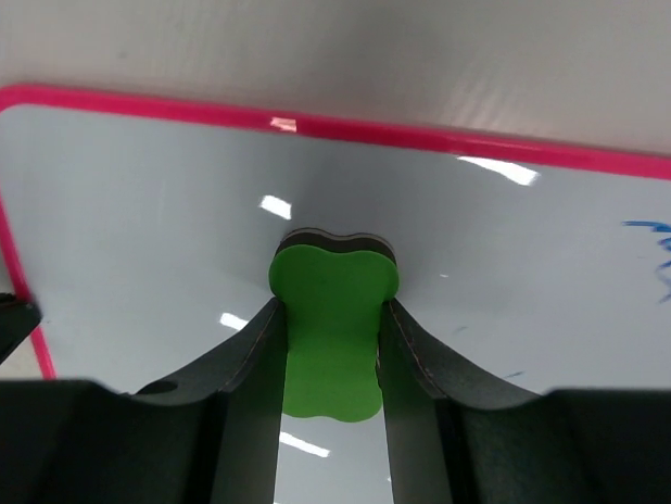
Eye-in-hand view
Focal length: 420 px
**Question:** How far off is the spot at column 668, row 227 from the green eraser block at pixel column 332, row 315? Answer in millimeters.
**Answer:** 111 mm

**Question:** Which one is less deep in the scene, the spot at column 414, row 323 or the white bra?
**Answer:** No white bra visible

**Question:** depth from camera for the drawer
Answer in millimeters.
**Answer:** Not visible

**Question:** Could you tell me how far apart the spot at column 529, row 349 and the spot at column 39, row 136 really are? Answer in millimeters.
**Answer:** 189 mm

